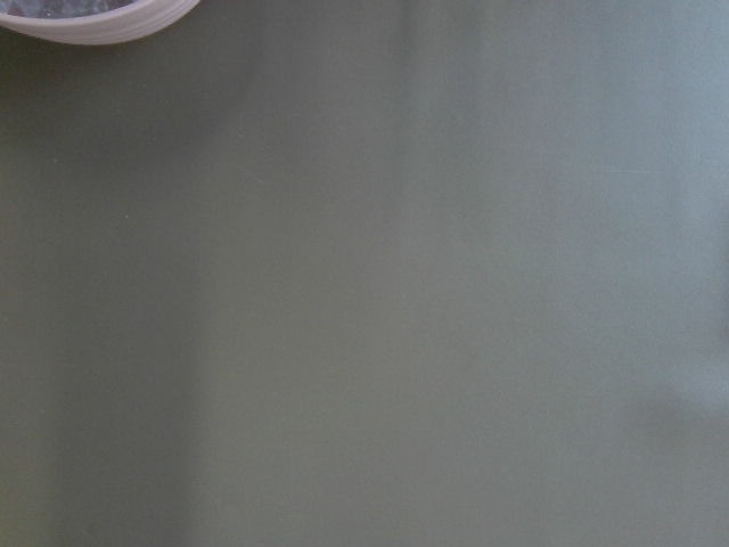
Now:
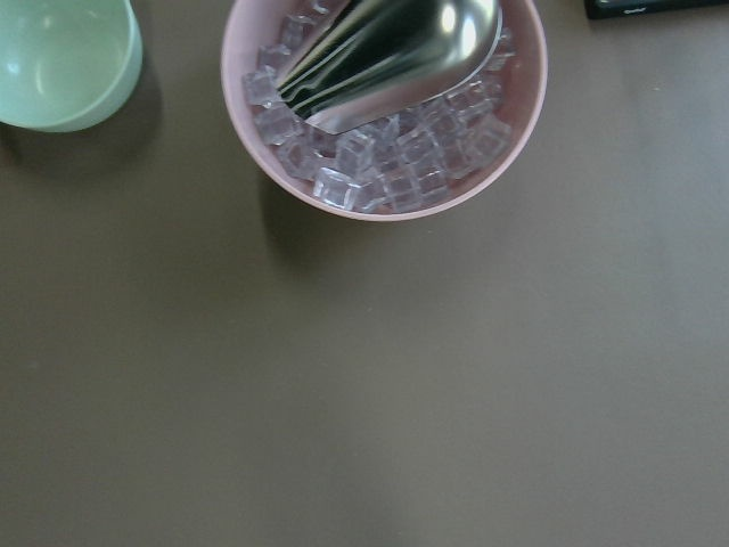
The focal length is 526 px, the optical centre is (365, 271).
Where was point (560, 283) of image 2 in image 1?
[281, 170]
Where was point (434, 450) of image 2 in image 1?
[102, 329]
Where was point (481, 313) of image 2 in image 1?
[185, 188]
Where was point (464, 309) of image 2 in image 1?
[166, 179]
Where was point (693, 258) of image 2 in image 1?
[427, 170]
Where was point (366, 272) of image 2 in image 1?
[57, 116]
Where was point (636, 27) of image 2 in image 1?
out of view
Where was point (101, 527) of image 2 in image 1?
out of view
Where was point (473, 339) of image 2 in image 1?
[170, 214]
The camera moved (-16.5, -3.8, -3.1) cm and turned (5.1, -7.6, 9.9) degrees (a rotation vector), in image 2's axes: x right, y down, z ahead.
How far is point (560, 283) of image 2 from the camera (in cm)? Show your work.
In image 1: (281, 170)
Lens distortion: small
With the camera's turn undone = (281, 170) rotated by (-5.1, 7.6, -9.9) degrees = (340, 228)
Disparity in x = 340 - 560 = -220 px
Pixels from centre = 340 - 365 = -25 px
Depth = (focal length * move right - pixels from centre * move ahead) / disparity = (526 * (-16.5) - (-25) * (-3.1)) / (-220) = (-8679 - 77.5) / (-220) = -8756.5 / (-220) = 39.8 cm
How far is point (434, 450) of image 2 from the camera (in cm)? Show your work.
In image 1: (102, 329)
Lens distortion: small
With the camera's turn undone = (102, 329) rotated by (-5.1, 7.6, -9.9) degrees = (197, 410)
Disparity in x = 197 - 434 = -237 px
Pixels from centre = 197 - 365 = -168 px
Depth = (focal length * move right - pixels from centre * move ahead) / disparity = (526 * (-16.5) - (-168) * (-3.1)) / (-237) = (-8679 - 520.8) / (-237) = -9199.8 / (-237) = 38.8 cm
